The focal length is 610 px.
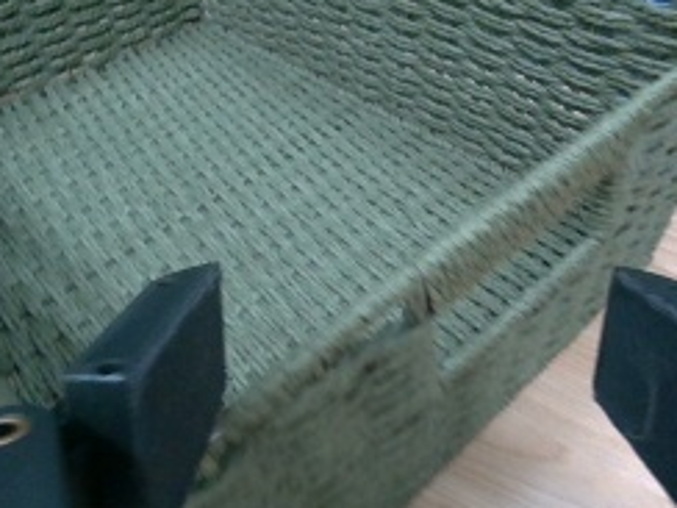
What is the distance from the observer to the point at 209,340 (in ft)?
0.297

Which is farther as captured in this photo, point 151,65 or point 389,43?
point 151,65

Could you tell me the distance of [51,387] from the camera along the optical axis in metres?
0.245

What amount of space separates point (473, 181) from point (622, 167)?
145 mm

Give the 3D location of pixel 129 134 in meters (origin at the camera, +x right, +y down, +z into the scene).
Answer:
(-0.127, -0.072, 0.373)

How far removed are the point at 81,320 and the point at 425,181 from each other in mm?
182

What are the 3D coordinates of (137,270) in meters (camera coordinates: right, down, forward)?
(-0.096, 0.008, 0.291)

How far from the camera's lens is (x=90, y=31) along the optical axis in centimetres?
42.0

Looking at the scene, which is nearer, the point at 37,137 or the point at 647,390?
the point at 647,390

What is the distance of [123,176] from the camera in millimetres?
345

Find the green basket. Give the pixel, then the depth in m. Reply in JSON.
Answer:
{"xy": [348, 126], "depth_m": 0.365}

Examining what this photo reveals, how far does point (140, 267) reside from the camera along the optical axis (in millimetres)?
292

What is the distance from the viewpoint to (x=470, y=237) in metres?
0.137

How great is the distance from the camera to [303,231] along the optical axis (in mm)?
303

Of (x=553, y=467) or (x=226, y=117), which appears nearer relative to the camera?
(x=553, y=467)

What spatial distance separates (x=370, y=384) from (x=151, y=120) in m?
0.301

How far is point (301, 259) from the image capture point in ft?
0.950

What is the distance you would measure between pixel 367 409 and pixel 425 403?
0.030m
